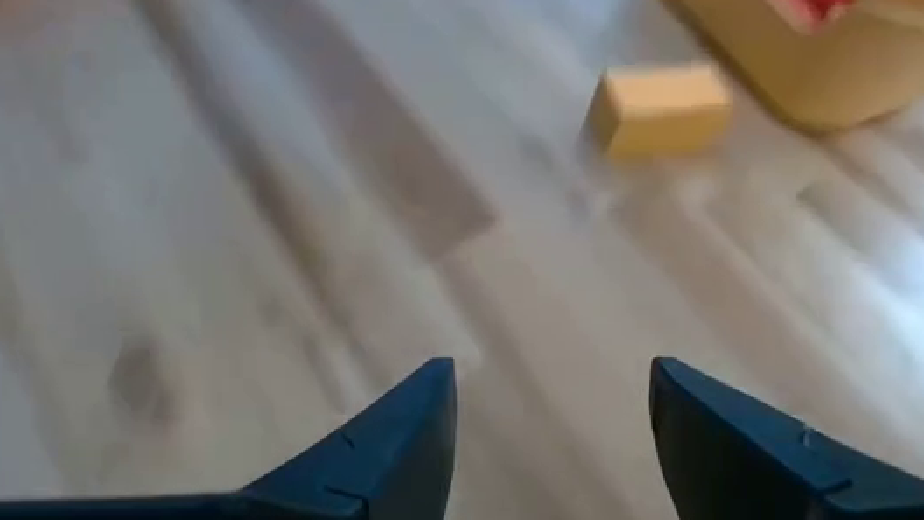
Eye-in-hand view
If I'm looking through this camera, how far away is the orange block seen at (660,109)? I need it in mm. Somewhere near 262 mm.
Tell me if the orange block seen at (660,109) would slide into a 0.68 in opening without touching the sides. no
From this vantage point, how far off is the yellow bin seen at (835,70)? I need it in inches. It's roughly 10.7 in from the lens.
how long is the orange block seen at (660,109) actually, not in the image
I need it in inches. It's 2.7 in long.
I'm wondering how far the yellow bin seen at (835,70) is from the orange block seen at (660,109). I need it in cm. Roughly 9.1 cm in a straight line.
